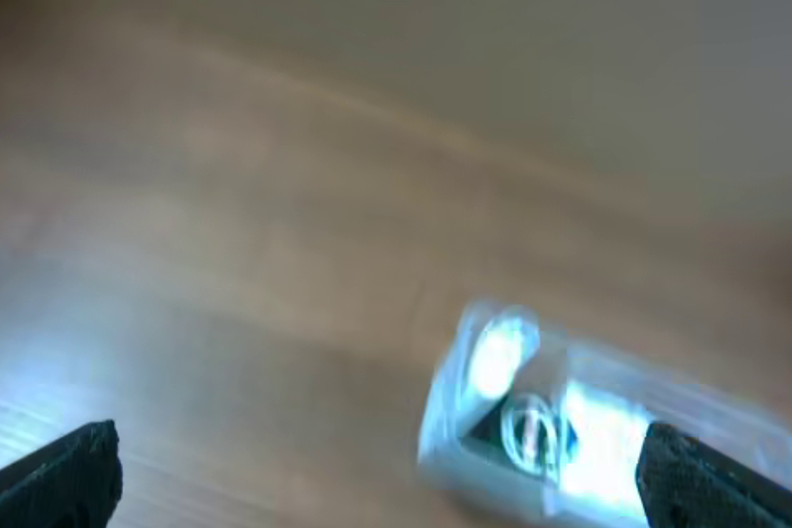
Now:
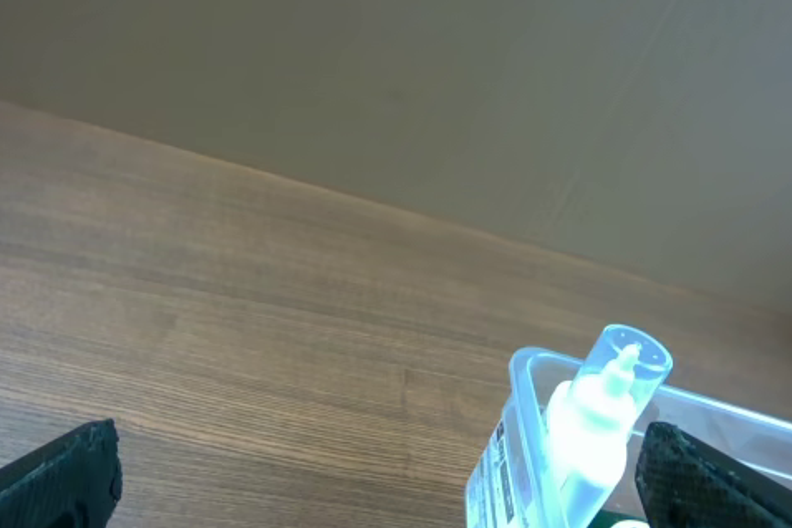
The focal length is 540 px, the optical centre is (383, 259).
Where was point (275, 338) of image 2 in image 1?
[336, 259]
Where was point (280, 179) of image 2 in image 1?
[357, 100]
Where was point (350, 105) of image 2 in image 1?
[417, 46]
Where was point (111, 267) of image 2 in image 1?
[232, 197]
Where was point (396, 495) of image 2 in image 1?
[395, 373]
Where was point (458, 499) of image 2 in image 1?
[432, 380]
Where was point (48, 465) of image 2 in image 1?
on the gripper
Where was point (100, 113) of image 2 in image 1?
[215, 37]
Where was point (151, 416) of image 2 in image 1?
[259, 312]
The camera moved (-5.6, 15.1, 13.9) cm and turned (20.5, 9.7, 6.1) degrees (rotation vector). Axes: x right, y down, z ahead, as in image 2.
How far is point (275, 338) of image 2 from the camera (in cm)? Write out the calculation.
Same point in image 1: (336, 259)
Lens distortion: small
Corrected for the turn = (336, 259) rotated by (-20.5, -9.7, -6.1) degrees = (245, 475)
Parallax in y = 475 - 338 = 137 px
Pixels from centre = 475 - 259 = 216 px
Depth = (focal length * move down - pixels from centre * move ahead) / parallax = (540 * 15.1 - 216 * 13.9) / 137 = (8154 - 3002.4) / 137 = 5151.6 / 137 = 37.6 cm
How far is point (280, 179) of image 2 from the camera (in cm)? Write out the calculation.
Same point in image 1: (357, 100)
Lens distortion: small
Corrected for the turn = (357, 100) rotated by (-20.5, -9.7, -6.1) degrees = (259, 305)
Parallax in y = 305 - 179 = 126 px
Pixels from centre = 305 - 259 = 46 px
Depth = (focal length * move down - pixels from centre * move ahead) / parallax = (540 * 15.1 - 46 * 13.9) / 126 = (8154 - 639.4) / 126 = 7514.6 / 126 = 59.6 cm
